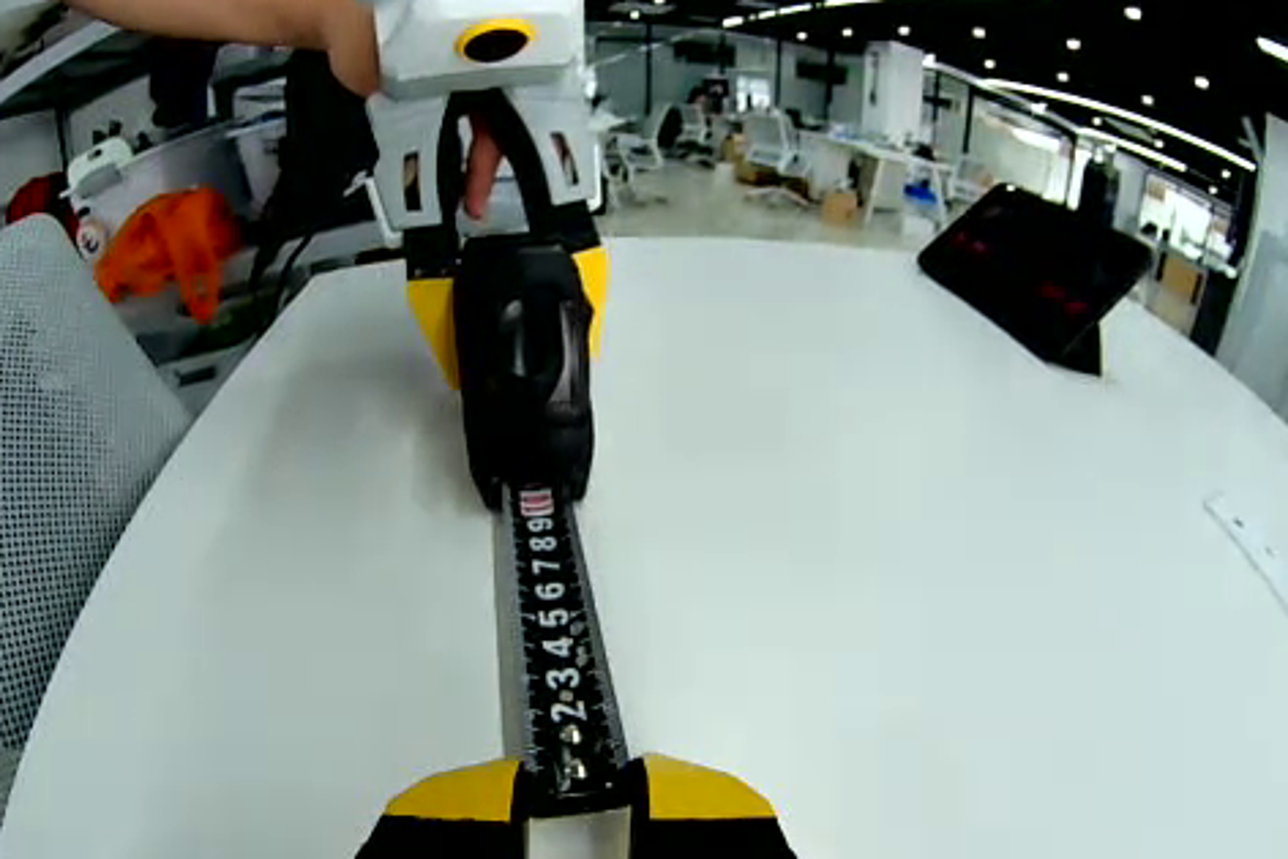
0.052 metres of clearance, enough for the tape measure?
yep

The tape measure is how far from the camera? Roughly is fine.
~0.12 metres

